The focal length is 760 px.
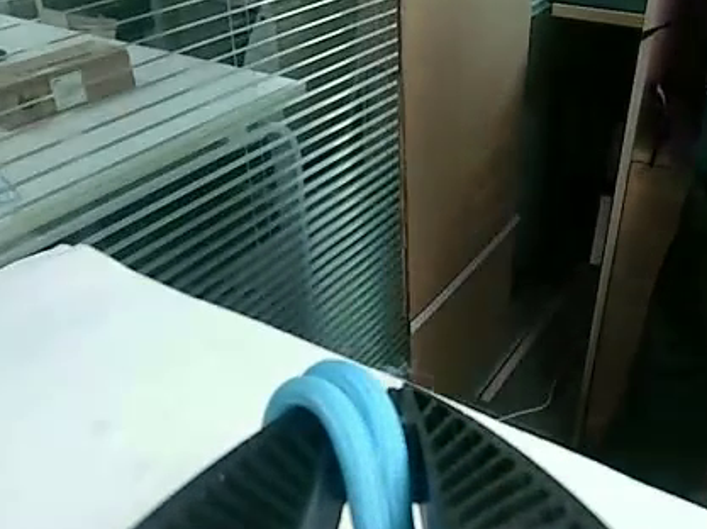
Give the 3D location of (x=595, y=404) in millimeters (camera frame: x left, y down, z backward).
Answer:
(-501, 289, -1537)

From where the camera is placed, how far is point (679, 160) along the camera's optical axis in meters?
1.22

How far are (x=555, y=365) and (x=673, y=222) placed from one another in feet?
2.12

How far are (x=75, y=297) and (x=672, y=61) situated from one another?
3.162 feet

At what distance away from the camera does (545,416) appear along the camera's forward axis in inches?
66.37

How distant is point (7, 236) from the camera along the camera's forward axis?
2.597 ft

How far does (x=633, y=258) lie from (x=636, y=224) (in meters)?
0.07

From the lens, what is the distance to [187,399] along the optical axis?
561 millimetres

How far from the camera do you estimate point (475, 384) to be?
180.7cm

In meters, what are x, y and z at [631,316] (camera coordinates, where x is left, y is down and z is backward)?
(-0.521, 0.097, -1.394)

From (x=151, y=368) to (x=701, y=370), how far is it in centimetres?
78.6

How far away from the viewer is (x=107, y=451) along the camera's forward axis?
0.52 metres

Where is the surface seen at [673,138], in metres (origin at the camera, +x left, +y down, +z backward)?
(-0.521, -0.206, -1.212)

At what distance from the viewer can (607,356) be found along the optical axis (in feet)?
4.81

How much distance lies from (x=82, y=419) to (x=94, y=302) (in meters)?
0.15

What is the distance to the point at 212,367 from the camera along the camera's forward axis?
0.59 meters

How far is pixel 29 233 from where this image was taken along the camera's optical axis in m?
0.81
